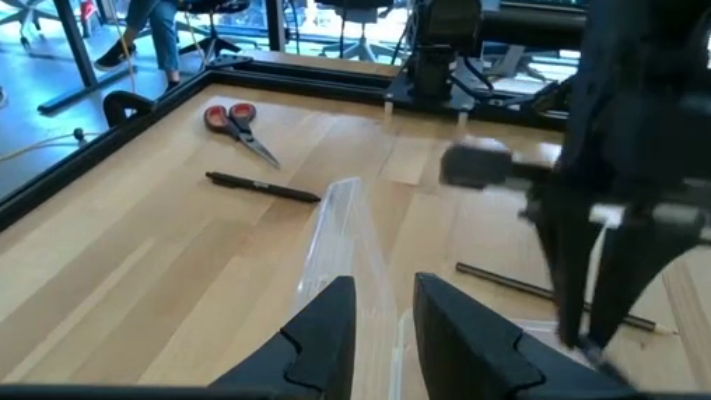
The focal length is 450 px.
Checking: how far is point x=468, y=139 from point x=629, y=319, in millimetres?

323

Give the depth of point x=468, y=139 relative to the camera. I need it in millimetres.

637

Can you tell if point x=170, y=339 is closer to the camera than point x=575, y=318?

No.

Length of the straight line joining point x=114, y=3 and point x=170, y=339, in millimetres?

4288

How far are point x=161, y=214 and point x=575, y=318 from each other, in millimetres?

404

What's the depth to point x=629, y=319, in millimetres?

381

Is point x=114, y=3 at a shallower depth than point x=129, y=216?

No.

